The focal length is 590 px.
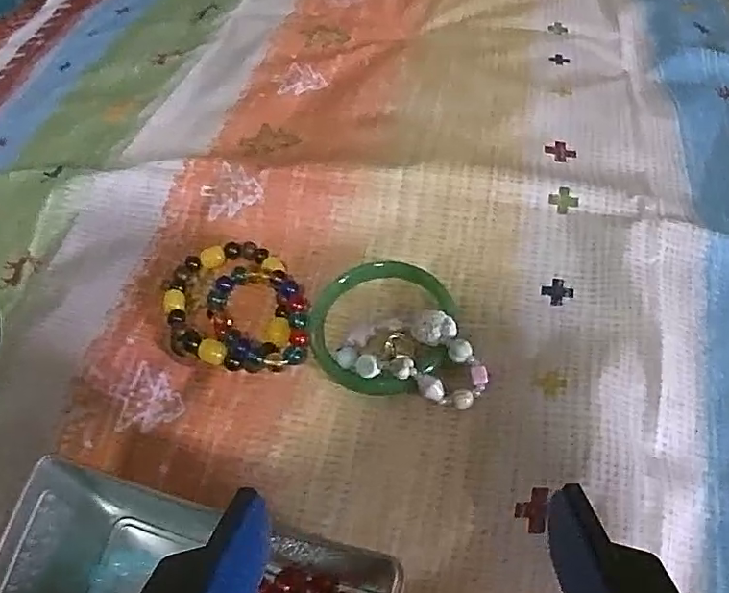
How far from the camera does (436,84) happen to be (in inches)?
15.87

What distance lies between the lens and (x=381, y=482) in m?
0.243

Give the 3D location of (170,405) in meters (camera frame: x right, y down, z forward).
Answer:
(-0.096, 0.051, 0.277)

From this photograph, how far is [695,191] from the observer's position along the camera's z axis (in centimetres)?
31.8

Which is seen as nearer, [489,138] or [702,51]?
[489,138]

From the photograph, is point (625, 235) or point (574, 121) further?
point (574, 121)

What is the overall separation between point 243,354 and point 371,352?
0.062m

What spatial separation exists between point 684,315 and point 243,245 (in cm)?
24.1

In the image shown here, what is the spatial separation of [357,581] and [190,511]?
6.5cm

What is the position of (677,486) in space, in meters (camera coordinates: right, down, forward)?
(0.134, 0.080, 0.219)

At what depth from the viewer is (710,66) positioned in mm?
406

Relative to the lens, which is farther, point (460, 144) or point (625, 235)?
point (460, 144)

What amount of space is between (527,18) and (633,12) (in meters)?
0.110

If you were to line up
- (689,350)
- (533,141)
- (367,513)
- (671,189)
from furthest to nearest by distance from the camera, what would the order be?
1. (533,141)
2. (671,189)
3. (689,350)
4. (367,513)

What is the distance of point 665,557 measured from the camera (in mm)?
198

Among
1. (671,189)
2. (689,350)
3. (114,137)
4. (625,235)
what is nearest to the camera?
(689,350)

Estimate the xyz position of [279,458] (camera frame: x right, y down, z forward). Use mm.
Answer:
(-38, 71, 254)

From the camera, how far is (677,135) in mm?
351

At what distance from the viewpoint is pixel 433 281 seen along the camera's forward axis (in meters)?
0.298

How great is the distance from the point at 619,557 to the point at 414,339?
7.78 inches

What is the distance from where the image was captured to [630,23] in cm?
44.8

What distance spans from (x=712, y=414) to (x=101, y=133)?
0.448 m

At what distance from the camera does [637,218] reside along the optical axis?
294 millimetres
